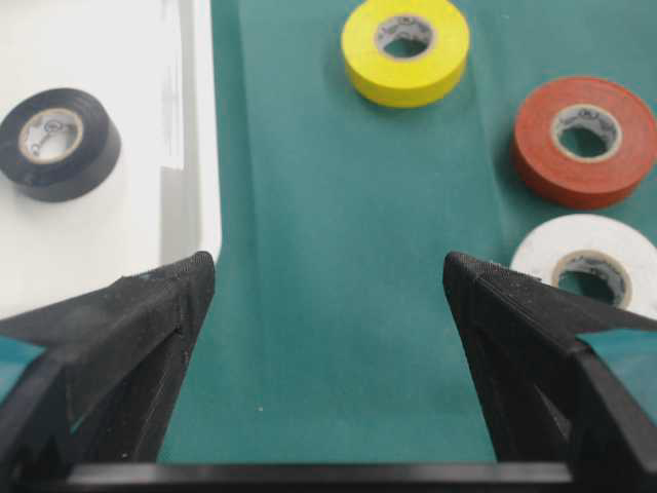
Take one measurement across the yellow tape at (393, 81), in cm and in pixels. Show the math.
Physical size ≈ 7.1 cm
Edges: (344, 53), (466, 53)
Size in the image = 466 − 344 = 122 px
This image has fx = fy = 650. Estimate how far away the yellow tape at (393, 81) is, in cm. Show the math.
Distance from the camera = focal length × physical size / size in the image = 650 × 7.1 / 122 = 37.8 cm
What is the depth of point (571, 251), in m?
0.318
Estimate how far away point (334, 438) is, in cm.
30.9
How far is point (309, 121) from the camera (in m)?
0.387
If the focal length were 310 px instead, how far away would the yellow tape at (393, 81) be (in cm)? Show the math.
Distance from the camera = focal length × physical size / size in the image = 310 × 7.1 / 122 = 18.0 cm
